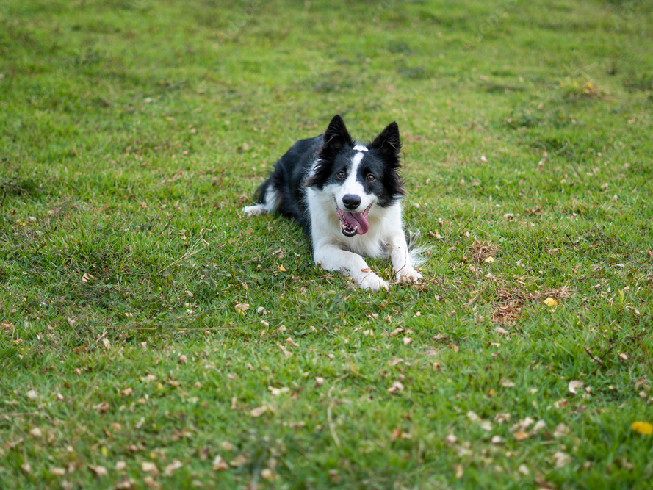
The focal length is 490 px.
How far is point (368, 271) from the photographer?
4.49 meters

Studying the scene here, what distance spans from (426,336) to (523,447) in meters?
1.16

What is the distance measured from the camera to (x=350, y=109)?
9423mm

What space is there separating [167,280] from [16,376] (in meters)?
1.38

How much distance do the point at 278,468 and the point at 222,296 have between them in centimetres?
196

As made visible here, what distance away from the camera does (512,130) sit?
8419 millimetres

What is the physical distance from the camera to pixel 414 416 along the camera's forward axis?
2949mm

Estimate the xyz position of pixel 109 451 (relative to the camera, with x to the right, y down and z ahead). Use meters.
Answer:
(-1.22, 1.16, 2.79)

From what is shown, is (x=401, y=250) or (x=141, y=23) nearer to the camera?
(x=401, y=250)

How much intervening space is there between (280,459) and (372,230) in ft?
9.16

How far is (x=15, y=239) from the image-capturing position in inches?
196

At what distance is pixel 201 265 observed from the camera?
464 centimetres

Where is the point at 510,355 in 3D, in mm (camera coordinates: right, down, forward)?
(1293, 776, 3447)

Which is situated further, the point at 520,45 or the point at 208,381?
the point at 520,45

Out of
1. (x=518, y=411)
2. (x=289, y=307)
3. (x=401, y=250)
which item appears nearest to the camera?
(x=518, y=411)

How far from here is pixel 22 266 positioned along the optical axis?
4.64 m

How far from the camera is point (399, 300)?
13.8ft

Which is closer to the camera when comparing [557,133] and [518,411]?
[518,411]

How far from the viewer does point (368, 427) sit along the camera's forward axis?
2.84 m

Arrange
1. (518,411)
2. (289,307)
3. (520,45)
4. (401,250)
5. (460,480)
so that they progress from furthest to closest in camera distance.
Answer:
(520,45) → (401,250) → (289,307) → (518,411) → (460,480)

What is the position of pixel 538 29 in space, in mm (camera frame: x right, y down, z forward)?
(6164, -6270, 14248)

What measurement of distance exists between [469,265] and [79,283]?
140 inches

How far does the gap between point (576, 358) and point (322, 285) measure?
2.10m
